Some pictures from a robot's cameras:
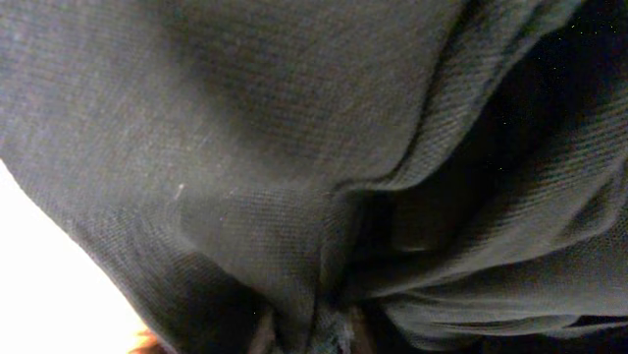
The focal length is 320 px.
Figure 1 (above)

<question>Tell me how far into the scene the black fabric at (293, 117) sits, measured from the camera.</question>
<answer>5.7 centimeters</answer>
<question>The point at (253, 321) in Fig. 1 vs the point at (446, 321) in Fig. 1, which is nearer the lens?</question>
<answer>the point at (253, 321) in Fig. 1</answer>
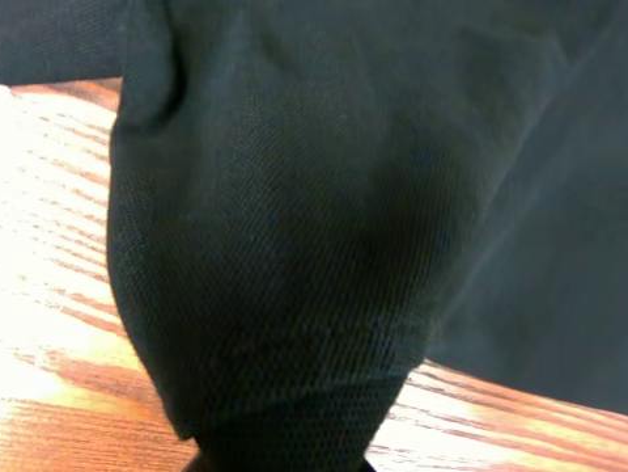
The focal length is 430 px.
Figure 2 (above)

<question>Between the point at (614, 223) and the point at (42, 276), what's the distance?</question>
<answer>29.2 centimeters</answer>
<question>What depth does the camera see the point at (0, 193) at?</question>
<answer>15.0 centimeters</answer>
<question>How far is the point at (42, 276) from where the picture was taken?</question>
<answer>16.2 centimeters</answer>
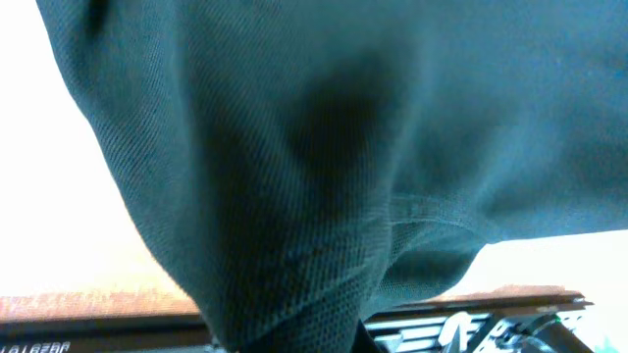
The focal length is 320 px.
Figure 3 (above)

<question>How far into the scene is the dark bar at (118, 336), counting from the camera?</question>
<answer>17.9 centimeters</answer>
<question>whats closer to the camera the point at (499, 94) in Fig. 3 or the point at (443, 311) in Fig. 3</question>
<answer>the point at (499, 94) in Fig. 3</answer>
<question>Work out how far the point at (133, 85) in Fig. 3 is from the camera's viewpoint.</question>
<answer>13.0 centimeters</answer>
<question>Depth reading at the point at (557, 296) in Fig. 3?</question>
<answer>42.3 centimeters</answer>
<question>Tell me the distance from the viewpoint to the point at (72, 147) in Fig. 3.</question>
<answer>14.1 centimeters</answer>
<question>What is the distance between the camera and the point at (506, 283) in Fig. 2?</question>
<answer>23.6 centimeters</answer>
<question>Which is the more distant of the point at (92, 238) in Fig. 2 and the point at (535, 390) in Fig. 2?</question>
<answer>the point at (535, 390) in Fig. 2</answer>
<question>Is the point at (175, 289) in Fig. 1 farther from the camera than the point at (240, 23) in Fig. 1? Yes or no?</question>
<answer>yes</answer>
